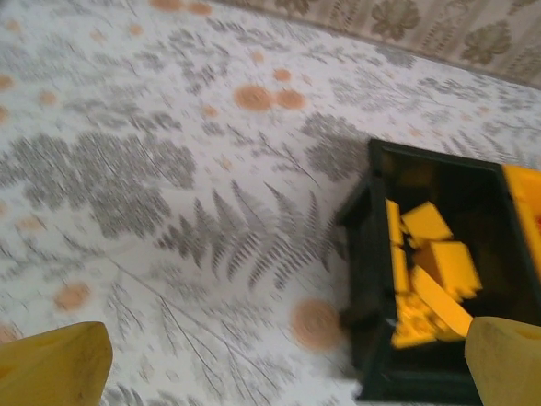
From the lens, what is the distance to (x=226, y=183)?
323 millimetres

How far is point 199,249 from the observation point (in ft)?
0.94

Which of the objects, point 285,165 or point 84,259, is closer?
point 84,259

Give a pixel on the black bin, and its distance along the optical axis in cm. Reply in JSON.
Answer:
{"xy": [379, 351], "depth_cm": 20.7}

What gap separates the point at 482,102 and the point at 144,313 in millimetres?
475

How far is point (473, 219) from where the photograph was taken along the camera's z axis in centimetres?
30.3

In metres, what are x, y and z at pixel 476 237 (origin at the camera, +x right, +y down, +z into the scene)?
(0.174, 0.029, 0.295)

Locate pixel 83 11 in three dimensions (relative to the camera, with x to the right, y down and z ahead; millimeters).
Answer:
(-209, -214, 404)

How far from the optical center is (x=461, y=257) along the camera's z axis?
11.31 inches

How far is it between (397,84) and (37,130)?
1.300 ft

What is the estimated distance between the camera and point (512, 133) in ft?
1.45

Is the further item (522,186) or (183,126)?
(183,126)

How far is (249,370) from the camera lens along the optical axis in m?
0.25

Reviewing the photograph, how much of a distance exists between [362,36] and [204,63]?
251 mm

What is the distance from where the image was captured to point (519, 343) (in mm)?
73

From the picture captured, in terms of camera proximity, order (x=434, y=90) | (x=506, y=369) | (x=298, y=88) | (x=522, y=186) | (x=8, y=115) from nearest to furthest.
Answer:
(x=506, y=369) < (x=522, y=186) < (x=8, y=115) < (x=298, y=88) < (x=434, y=90)

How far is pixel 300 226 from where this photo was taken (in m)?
0.31

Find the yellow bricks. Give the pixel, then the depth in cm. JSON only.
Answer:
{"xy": [438, 269], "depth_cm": 28.0}

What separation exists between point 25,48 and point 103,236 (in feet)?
0.75
